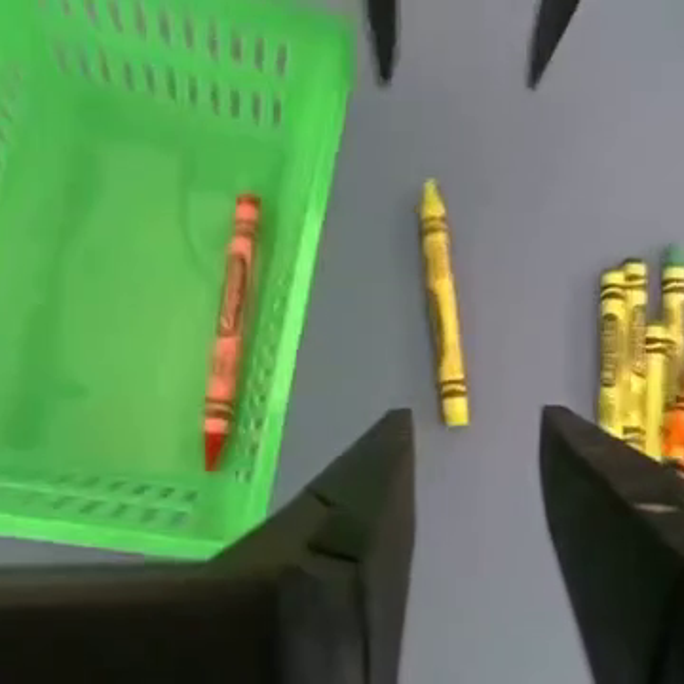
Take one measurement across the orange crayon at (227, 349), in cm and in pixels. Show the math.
Physical size ≈ 9.2 cm
Opposite edges: (210, 470), (249, 194)
Size in the image = √((249 − 210)² + (470 − 194)²) = 279 px
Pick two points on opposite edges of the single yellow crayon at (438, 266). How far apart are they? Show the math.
Physical size ≈ 9.3 cm
Opposite edges: (428, 179), (457, 426)
Size in the image = √((457 − 428)² + (426 − 179)²) = 249 px
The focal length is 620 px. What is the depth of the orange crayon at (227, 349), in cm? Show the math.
Depth = focal length × physical size / size in the image = 620 × 9.2 / 279 = 20.4 cm
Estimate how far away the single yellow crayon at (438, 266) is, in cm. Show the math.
Depth = focal length × physical size / size in the image = 620 × 9.3 / 249 = 23.2 cm
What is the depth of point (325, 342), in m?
0.216
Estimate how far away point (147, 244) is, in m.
0.206
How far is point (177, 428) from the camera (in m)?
0.196
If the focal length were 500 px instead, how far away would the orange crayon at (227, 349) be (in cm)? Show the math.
Depth = focal length × physical size / size in the image = 500 × 9.2 / 279 = 16.5 cm
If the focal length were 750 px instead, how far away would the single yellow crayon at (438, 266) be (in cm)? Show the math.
Depth = focal length × physical size / size in the image = 750 × 9.3 / 249 = 28.0 cm
